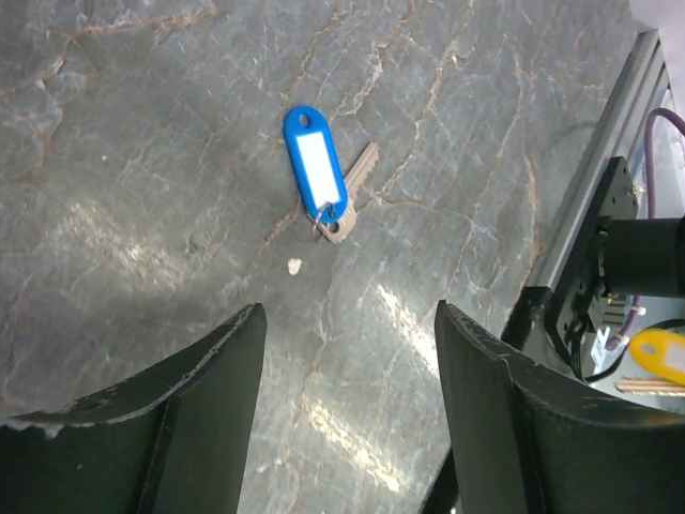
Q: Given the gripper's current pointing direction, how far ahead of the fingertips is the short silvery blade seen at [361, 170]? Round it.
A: Approx. 3 inches
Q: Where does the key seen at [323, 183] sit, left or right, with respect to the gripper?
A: Left
